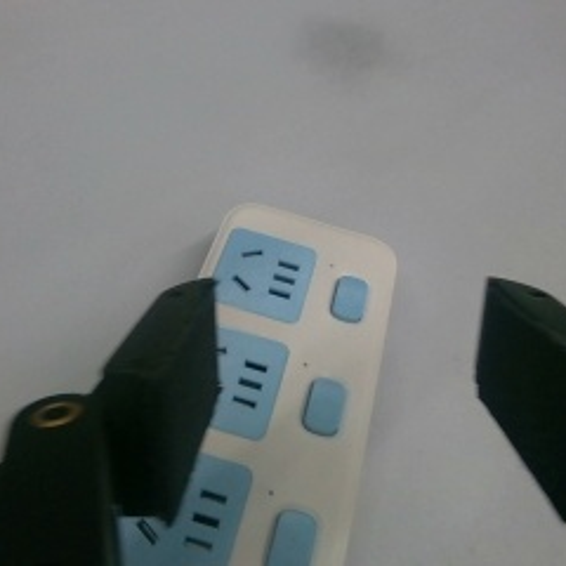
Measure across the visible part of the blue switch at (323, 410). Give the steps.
True size ≈ 1.8 cm
Endpoints: (318, 432), (331, 379)
Size in the image = √((331 − 318)² + (432 − 379)²) = 55 px
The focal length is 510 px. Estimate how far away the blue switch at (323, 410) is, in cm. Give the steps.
Distance from the camera = focal length × true size ÷ size in the image = 510 × 1.8 ÷ 55 = 16.7 cm
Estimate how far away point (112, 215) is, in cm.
22.7
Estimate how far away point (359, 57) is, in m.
0.314
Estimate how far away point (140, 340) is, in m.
0.078
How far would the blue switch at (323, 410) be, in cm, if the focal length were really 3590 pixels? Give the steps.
Distance from the camera = focal length × true size ÷ size in the image = 3590 × 1.8 ÷ 55 = 117.5 cm
